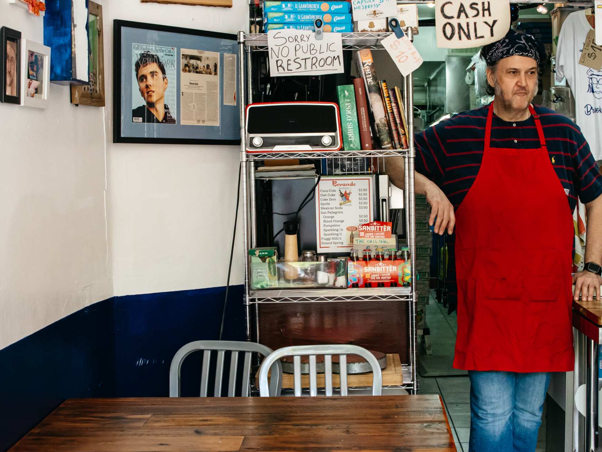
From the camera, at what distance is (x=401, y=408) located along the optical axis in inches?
115

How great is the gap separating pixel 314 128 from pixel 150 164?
730mm

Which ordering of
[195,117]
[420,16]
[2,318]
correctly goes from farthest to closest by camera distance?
1. [420,16]
2. [195,117]
3. [2,318]

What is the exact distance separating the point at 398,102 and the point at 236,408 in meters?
1.69

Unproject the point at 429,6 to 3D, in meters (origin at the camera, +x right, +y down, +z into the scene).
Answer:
(0.75, -1.28, 5.50)

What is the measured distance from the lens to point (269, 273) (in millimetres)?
4098

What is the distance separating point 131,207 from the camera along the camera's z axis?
4053 mm

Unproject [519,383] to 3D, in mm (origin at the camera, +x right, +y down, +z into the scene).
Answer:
(895, 645, 3872)

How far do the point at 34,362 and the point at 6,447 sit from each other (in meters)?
0.35

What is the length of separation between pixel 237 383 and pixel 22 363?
1330mm

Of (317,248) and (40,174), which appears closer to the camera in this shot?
(40,174)

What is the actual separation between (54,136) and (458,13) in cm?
200

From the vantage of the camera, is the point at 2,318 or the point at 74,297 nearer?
the point at 2,318

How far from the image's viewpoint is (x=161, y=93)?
4.07 metres

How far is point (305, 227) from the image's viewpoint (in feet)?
14.7

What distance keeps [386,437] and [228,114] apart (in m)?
2.14

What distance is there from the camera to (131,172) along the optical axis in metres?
4.04

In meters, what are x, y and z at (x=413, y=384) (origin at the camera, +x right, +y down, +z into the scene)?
(0.50, 0.69, 4.16)

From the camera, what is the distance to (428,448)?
2.50 meters

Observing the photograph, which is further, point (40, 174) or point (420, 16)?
point (420, 16)

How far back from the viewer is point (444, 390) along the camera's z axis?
6619 millimetres

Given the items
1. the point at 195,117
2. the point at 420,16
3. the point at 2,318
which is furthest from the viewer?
the point at 420,16

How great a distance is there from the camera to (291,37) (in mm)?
4051
